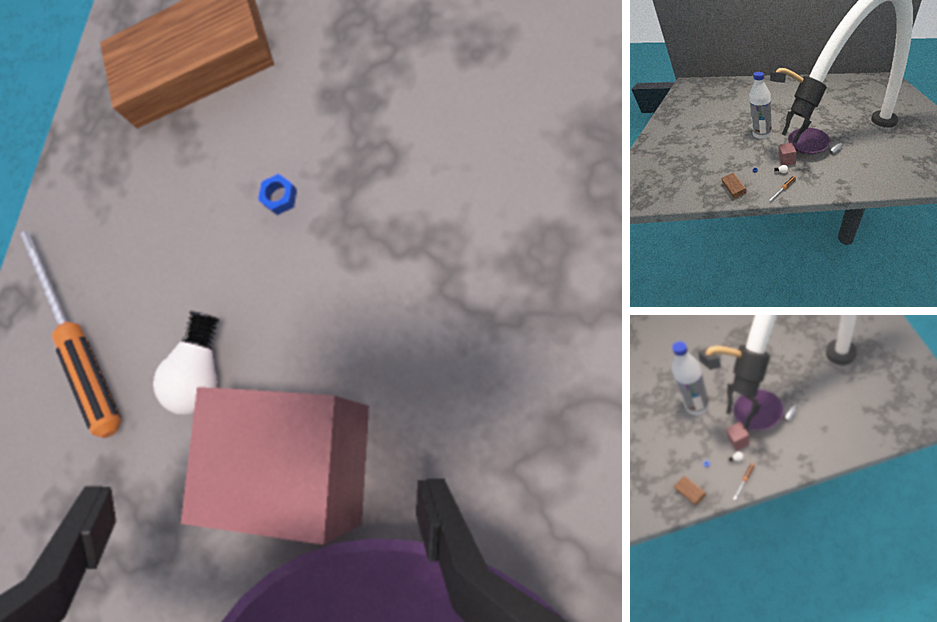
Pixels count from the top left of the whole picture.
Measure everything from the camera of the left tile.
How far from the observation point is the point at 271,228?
9.34 inches

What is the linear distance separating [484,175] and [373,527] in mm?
127

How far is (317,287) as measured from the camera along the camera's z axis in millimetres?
226

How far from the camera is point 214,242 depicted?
24.4 cm

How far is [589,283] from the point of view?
0.198 metres

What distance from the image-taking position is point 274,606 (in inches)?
7.25

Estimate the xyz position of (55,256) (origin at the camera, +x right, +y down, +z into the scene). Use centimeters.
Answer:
(-11.3, -2.4, 26.7)

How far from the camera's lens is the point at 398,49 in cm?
23.7

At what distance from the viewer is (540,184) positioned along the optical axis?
209 millimetres

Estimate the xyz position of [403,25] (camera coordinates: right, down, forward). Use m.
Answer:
(0.036, -0.112, 0.238)

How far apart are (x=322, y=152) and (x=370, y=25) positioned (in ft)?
0.183

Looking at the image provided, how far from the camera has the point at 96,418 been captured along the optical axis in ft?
0.750

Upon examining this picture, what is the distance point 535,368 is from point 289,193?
0.108 metres

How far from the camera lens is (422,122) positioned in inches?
8.94

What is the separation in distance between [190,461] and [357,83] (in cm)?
15.7

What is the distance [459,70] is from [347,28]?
2.01 inches

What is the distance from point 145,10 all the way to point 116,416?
187 millimetres

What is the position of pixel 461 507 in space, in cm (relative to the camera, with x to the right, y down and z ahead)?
(4.8, 6.3, 19.5)
